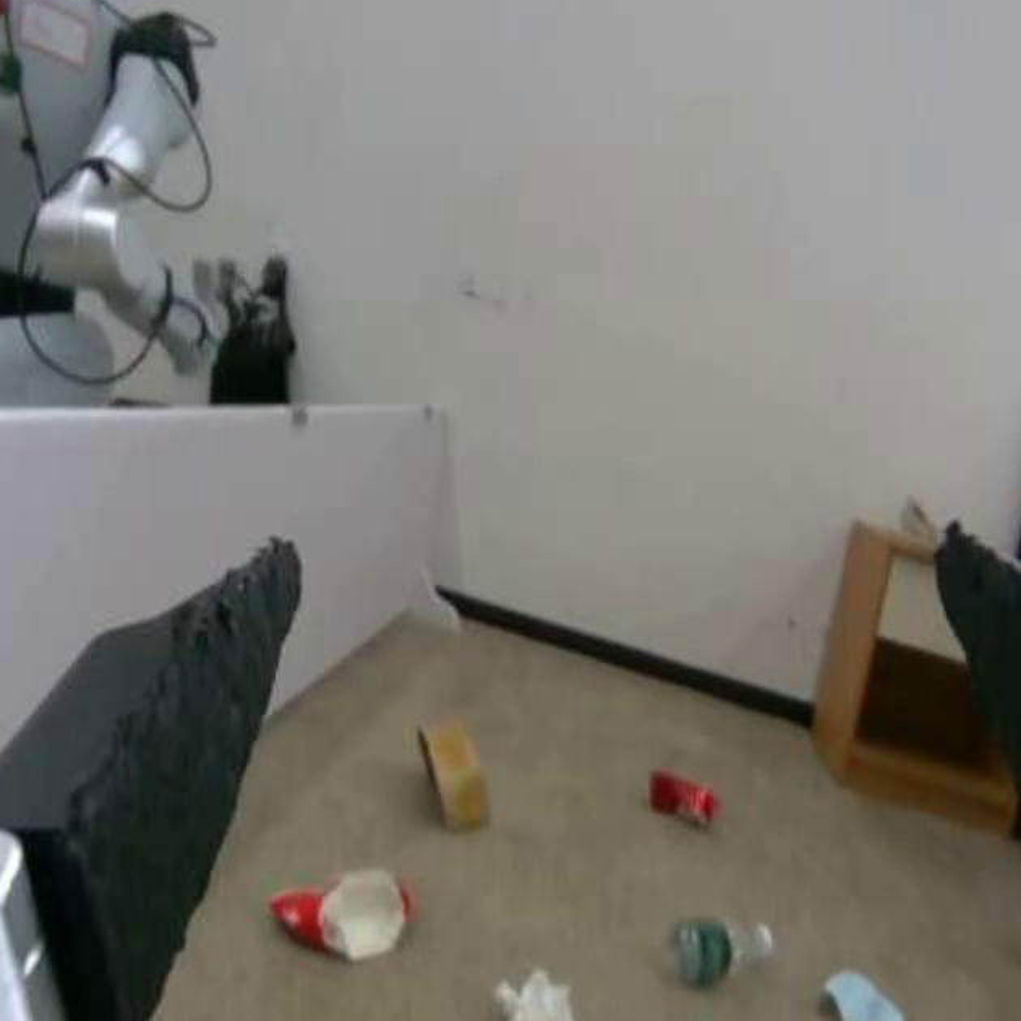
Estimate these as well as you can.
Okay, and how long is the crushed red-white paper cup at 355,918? Lengthwise, the crushed red-white paper cup at 355,918 comes in at around 14.2cm.
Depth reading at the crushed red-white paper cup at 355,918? The distance between the camera and the crushed red-white paper cup at 355,918 comes out to 93.2cm.
